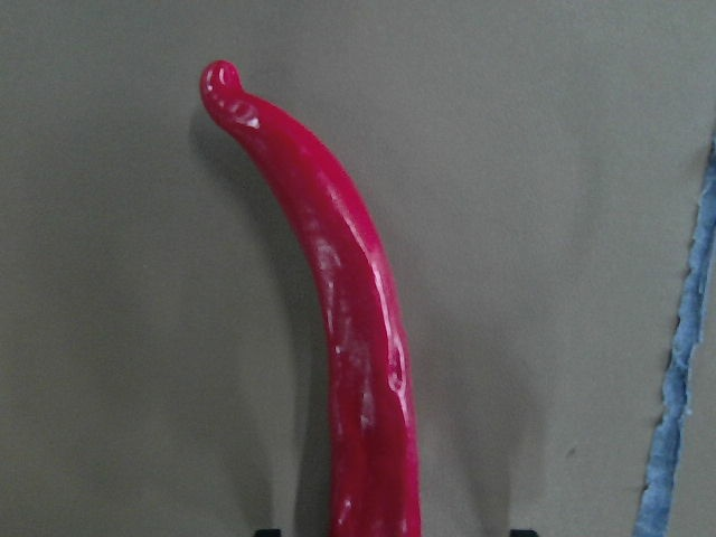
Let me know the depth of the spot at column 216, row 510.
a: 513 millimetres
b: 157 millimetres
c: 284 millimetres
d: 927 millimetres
b

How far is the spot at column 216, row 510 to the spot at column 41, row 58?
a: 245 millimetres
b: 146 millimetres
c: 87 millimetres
b

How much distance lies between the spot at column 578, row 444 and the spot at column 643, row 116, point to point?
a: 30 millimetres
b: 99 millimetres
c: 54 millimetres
b

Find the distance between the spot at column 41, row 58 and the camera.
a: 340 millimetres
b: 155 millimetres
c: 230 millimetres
b

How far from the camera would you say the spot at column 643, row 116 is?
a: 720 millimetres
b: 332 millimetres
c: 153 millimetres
c

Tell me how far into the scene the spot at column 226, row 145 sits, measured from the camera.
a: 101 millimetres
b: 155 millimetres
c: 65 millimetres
b

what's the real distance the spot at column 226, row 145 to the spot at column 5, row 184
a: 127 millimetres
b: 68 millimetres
b

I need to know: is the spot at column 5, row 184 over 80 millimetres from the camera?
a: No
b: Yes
b

